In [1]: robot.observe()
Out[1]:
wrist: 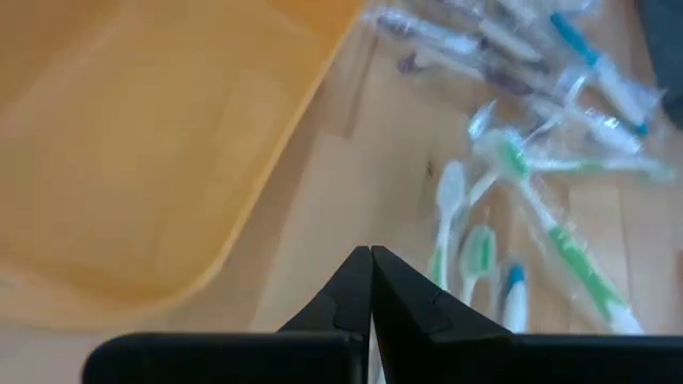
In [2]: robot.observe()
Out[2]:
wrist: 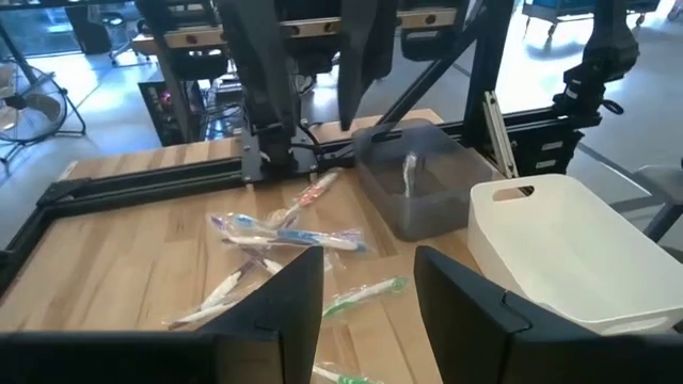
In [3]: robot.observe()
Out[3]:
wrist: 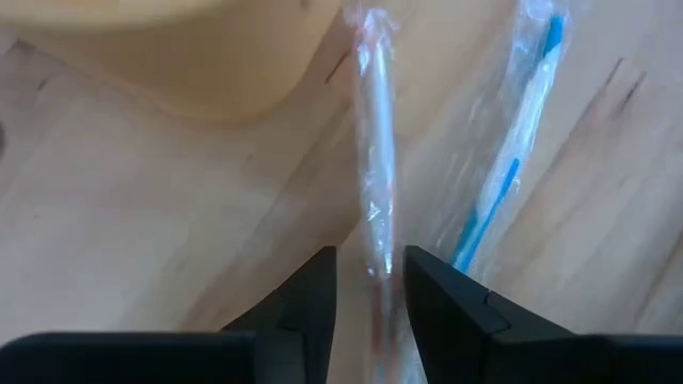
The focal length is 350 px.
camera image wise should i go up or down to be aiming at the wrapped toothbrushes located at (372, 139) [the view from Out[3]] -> up
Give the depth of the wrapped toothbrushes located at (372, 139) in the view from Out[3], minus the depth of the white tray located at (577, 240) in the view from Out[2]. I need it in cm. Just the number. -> -29.3
